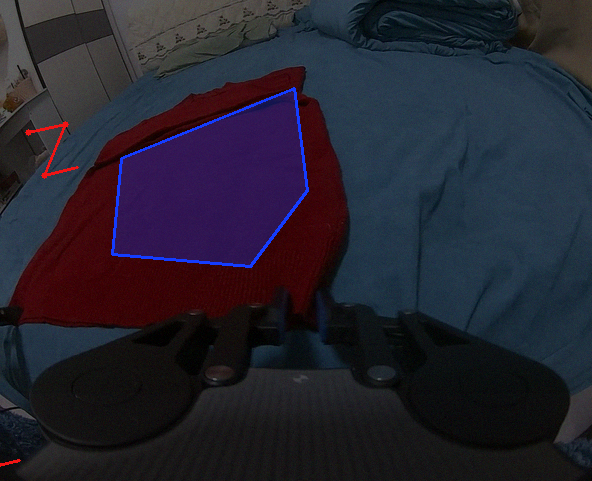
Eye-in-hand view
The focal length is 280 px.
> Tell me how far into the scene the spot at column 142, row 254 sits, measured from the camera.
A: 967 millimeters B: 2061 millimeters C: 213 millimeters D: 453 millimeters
C
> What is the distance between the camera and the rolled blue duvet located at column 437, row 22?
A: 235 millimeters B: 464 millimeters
B
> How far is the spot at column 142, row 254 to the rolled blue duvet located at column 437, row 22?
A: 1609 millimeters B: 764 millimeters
B
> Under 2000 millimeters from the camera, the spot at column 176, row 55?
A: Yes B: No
A
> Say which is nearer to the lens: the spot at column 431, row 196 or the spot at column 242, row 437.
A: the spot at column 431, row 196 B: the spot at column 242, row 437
B
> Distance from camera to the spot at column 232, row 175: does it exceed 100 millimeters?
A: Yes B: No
A
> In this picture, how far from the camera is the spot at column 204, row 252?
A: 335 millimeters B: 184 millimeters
B
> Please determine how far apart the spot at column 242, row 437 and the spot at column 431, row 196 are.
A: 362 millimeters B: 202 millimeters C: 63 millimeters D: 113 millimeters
B
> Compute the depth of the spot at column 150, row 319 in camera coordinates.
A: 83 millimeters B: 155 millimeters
B
